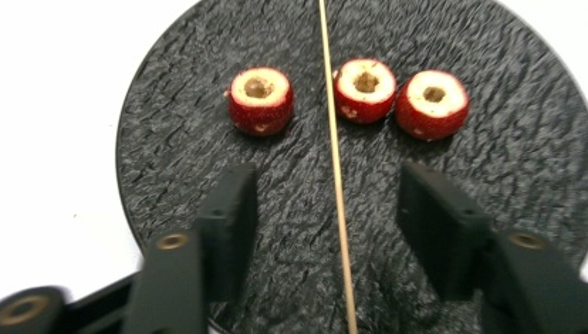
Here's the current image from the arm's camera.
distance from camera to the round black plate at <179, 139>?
Its depth is about 141 mm.
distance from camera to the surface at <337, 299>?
Its depth is about 111 mm.
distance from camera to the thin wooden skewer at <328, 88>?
Its depth is about 152 mm.
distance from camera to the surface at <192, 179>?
Its depth is about 133 mm.
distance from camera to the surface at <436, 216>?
Its depth is about 76 mm.
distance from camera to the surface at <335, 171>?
Its depth is about 136 mm.
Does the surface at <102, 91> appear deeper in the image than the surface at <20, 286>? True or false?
True.
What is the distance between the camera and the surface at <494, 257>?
About 63 mm from the camera.
